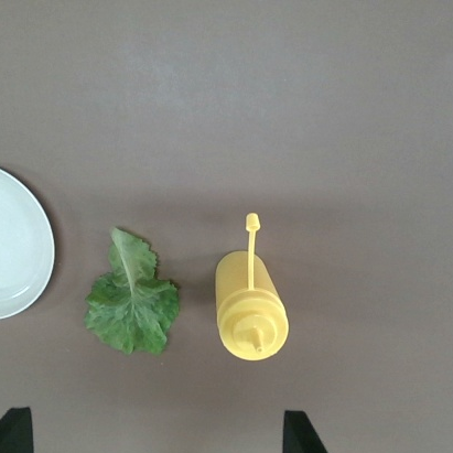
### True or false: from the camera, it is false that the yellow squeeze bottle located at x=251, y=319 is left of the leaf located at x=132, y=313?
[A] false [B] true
B

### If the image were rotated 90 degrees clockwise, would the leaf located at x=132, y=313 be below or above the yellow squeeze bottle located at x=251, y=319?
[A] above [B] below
A

